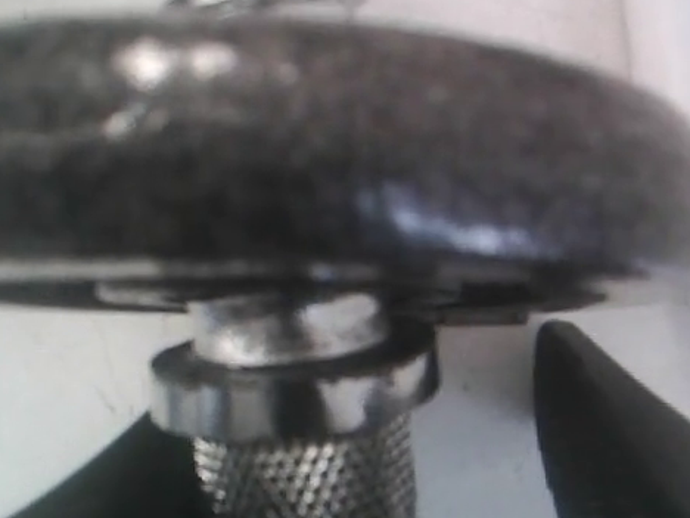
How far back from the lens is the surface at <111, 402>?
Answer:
about 12.7 centimetres
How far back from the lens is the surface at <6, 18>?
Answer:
about 12.6 centimetres
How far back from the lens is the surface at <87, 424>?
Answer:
about 12.8 centimetres
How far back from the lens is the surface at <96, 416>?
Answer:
about 12.8 centimetres
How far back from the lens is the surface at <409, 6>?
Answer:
about 11.8 centimetres
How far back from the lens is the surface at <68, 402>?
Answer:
about 12.8 centimetres
